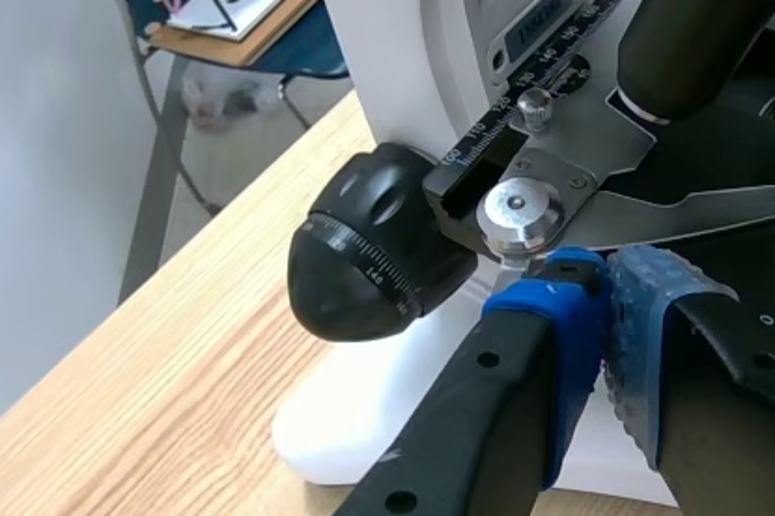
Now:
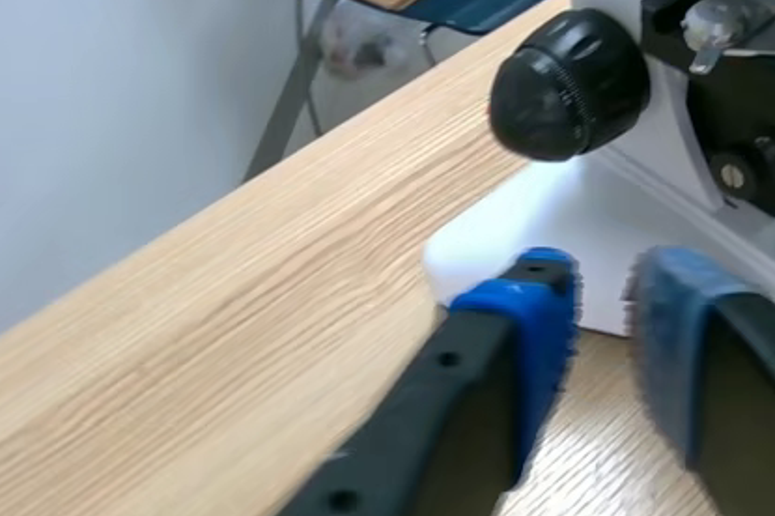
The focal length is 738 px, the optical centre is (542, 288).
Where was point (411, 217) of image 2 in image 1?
[264, 366]
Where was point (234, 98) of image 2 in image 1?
[94, 183]
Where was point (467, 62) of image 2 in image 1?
[304, 155]
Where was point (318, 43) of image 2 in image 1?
[181, 101]
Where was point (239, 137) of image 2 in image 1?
[110, 223]
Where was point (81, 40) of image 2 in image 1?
out of view
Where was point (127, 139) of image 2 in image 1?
out of view
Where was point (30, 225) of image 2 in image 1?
out of view
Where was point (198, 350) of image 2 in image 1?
out of view
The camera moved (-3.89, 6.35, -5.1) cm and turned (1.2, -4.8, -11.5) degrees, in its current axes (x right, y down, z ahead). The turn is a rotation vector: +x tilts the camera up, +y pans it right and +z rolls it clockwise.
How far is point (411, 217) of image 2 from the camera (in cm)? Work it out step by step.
Match in image 1: (264, 366)
Lens distortion: small
Corrected for the turn = (264, 366) rotated by (-1.2, 4.8, 11.5) degrees = (321, 330)
Parallax in y = 330 − 217 = 113 px
Pixels from centre = 330 − 288 = 42 px
Depth = (focal length × move down − pixels from centre × move ahead) ÷ parallax = (738 × 6.35 − 42 × (-5.1)) ÷ 113 = (4686.3 − (-214.2)) ÷ 113 = 4900.5 ÷ 113 = 43.4 cm
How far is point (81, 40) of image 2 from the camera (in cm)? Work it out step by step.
Match in image 1: out of view, so can't triangulate
Estimated depth ≈ 101.9 cm
